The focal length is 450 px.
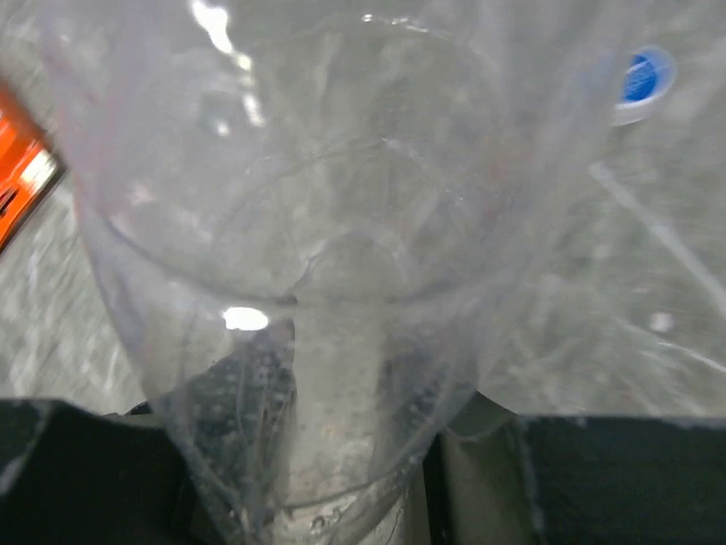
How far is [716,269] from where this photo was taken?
18.7 centimetres

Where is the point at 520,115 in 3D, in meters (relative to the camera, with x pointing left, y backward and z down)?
(-0.095, -0.264, -0.096)

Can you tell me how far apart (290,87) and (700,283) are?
10.24 inches

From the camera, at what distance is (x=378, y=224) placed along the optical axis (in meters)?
0.27

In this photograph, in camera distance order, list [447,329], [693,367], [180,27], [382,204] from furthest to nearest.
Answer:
[180,27], [382,204], [447,329], [693,367]

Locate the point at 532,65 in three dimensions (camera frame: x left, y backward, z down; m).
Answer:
(-0.101, -0.261, -0.124)

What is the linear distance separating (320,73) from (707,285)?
250mm

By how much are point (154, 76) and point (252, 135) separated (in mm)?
98

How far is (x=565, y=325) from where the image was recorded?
20.0cm

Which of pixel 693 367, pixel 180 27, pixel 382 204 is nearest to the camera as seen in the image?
pixel 693 367

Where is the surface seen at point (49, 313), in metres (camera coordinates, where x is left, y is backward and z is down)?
(0.203, -0.286, 0.025)

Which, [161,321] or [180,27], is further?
[180,27]

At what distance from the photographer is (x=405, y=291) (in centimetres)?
25.2

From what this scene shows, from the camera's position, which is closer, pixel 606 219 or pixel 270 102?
pixel 606 219

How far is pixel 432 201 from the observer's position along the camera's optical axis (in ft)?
0.86

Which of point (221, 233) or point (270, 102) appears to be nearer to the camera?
point (221, 233)

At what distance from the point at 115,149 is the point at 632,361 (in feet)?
1.13

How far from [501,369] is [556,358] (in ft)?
0.08

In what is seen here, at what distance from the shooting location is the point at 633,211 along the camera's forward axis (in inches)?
7.87

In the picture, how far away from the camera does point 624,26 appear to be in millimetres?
217

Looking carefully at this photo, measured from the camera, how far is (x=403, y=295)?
0.25 meters

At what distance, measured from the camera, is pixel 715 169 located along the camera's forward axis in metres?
0.19

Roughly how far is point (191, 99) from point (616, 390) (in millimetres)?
320
